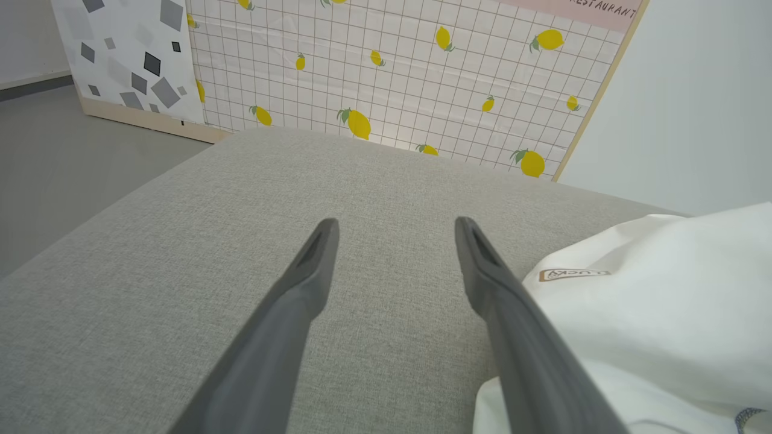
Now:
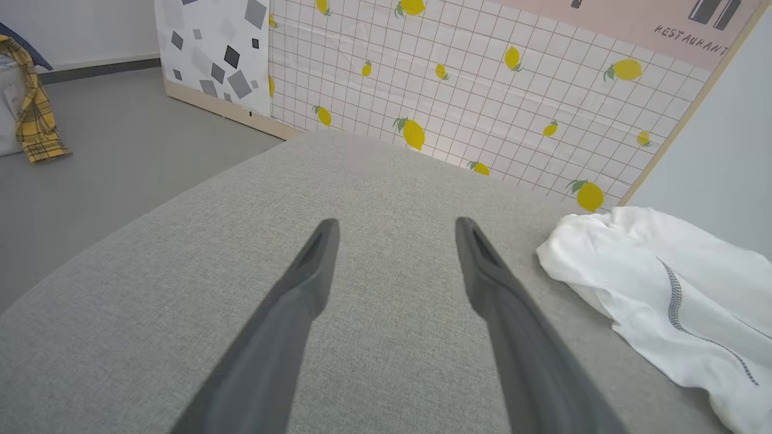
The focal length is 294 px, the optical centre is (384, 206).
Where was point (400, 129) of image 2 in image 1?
[345, 120]
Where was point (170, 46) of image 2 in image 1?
[81, 60]
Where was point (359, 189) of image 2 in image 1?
[296, 182]
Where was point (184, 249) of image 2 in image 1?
[99, 271]
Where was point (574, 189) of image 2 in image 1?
[517, 159]
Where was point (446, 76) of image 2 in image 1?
[382, 62]
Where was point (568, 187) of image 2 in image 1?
[512, 158]
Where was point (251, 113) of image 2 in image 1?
[183, 122]
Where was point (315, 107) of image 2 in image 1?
[252, 108]
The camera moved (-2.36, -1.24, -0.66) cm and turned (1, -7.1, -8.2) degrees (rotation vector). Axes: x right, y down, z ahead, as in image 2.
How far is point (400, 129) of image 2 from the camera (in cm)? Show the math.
Same point in image 1: (345, 120)
Lens distortion: small
With the camera's turn undone = (345, 120) rotated by (-1, 7.1, 8.2) degrees = (394, 124)
Parallax in x = 394 - 400 = -6 px, too small to triangulate
Estimated depth ~ 99.7 cm
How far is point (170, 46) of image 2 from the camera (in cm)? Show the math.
Same point in image 1: (81, 60)
Lens distortion: too large to triangulate
Estimated depth ~ 113.0 cm
